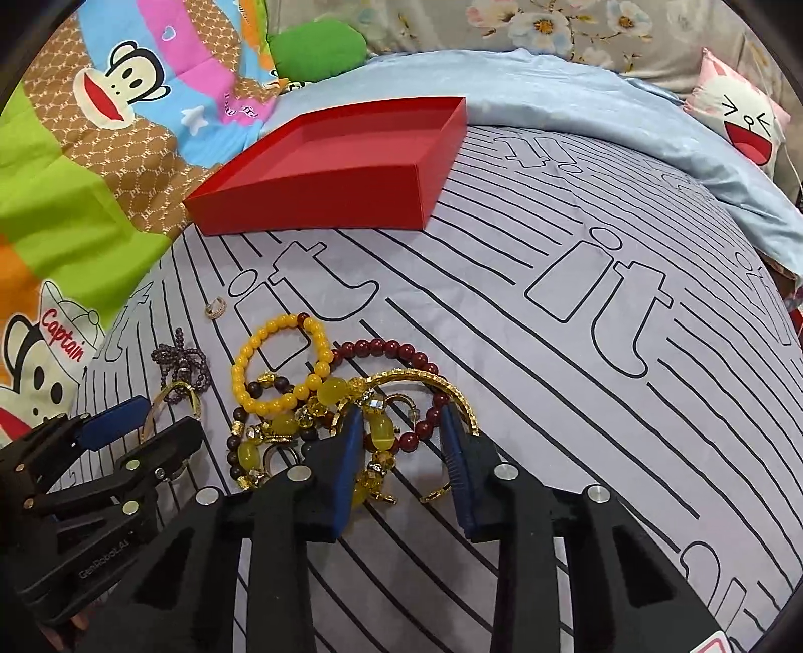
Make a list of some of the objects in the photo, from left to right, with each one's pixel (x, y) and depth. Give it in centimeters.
1. gold bangle: [148, 428]; 14.2 cm
2. small gold ring: [214, 310]; 19.7 cm
3. red box: [215, 220]; 23.3 cm
4. gold bangle: [397, 374]; 12.9 cm
5. dark red bead bracelet: [408, 442]; 12.5 cm
6. small gold ring: [413, 413]; 13.3 cm

